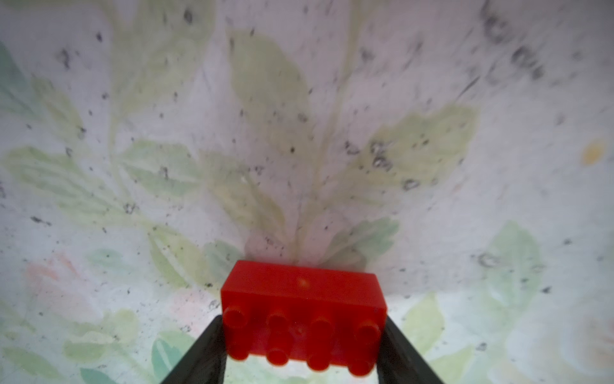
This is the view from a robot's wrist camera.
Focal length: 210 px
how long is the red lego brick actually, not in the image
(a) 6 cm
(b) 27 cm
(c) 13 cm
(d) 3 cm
(a) 6 cm
